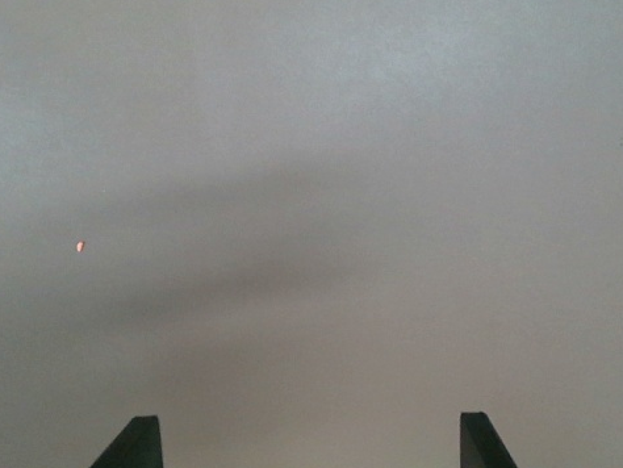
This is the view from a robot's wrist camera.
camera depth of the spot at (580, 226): 59.0 cm
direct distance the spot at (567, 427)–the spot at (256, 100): 58.1 cm
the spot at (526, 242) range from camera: 59.8 cm
